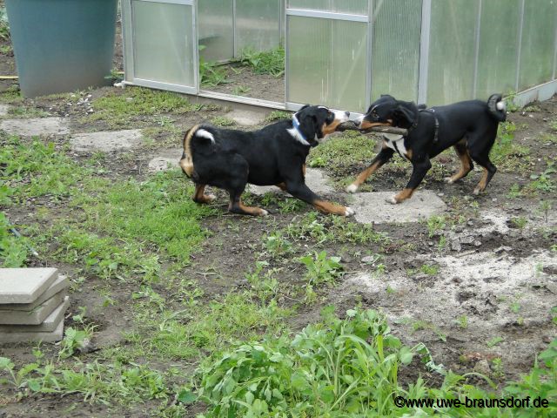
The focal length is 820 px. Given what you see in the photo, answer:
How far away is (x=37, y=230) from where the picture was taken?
285 inches

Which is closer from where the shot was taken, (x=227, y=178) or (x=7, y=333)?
(x=7, y=333)

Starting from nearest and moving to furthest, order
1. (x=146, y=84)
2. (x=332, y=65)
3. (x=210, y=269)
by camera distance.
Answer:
(x=210, y=269)
(x=332, y=65)
(x=146, y=84)

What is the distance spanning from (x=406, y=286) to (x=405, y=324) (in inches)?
27.2

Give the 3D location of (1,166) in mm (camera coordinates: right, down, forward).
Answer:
(-3021, -460, 8898)

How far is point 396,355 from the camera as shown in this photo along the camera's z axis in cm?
472

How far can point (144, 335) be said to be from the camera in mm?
5578

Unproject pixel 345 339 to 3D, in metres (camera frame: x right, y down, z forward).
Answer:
(0.39, 0.76, 4.75)

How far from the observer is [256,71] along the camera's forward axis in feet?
42.3

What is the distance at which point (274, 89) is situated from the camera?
1194cm

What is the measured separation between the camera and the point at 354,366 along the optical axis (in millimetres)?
4633

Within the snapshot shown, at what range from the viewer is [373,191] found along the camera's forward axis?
27.4ft

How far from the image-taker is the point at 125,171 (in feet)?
29.6

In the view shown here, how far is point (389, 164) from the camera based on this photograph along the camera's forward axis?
9.09m

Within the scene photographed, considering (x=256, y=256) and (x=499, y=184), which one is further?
(x=499, y=184)

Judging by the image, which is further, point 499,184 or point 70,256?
point 499,184

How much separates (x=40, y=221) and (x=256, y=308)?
2678 millimetres

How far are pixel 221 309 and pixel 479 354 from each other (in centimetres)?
187

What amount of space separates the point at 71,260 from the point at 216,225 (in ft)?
4.79

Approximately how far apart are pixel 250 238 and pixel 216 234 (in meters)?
0.33

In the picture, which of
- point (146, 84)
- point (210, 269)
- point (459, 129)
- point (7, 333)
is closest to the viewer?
point (7, 333)

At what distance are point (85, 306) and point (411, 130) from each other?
359 cm

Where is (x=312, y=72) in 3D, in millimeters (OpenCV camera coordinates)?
(438, -1735, 10398)
